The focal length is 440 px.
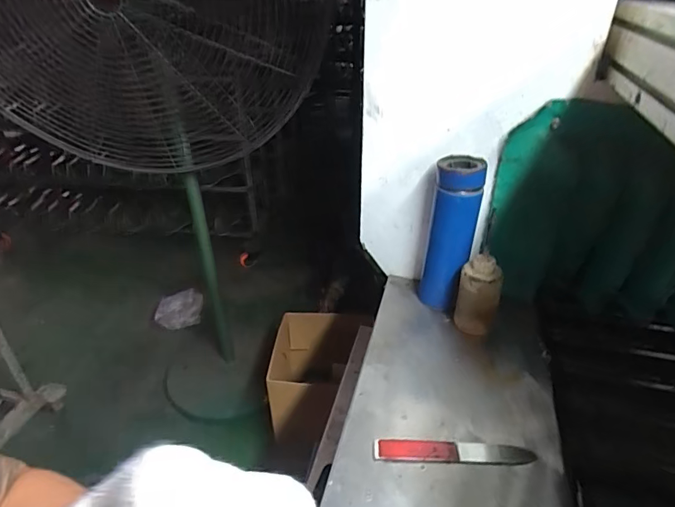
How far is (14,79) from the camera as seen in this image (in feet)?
5.609

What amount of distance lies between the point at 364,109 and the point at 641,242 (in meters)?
0.417

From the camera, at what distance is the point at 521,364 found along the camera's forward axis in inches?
22.13

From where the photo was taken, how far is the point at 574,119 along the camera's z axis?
0.554 metres

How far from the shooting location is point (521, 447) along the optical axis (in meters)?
0.467

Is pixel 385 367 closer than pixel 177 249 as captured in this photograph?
Yes

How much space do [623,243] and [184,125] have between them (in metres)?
0.966

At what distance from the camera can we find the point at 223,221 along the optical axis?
79.44 inches

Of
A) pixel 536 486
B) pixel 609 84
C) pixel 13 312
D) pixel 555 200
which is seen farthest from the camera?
pixel 13 312

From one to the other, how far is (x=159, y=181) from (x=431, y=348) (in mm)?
1644

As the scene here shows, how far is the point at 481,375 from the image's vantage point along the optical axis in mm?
558

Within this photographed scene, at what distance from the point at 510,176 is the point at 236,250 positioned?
1.628 metres

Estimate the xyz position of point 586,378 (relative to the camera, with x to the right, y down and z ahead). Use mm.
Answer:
(338, 169, 602)

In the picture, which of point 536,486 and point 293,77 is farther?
point 293,77

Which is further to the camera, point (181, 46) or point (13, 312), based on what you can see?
point (13, 312)

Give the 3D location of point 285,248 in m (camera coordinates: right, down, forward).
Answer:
(-0.245, -0.022, 2.081)

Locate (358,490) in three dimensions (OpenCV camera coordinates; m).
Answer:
(0.021, 0.234, 0.438)

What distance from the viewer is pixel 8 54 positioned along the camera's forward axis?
1677 millimetres

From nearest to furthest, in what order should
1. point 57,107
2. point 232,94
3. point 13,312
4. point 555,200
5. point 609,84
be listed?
point 609,84 → point 555,200 → point 232,94 → point 57,107 → point 13,312

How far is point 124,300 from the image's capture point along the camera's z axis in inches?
77.60

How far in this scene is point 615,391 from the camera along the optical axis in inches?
23.08

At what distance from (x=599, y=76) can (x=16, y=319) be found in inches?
87.55

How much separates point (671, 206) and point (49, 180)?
2317 mm
